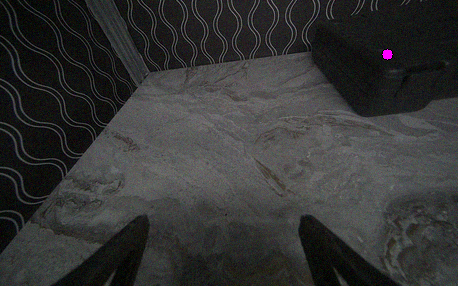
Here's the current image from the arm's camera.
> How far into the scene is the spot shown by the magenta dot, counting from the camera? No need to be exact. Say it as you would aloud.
Eighteen centimetres.
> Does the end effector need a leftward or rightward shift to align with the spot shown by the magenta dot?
Right.
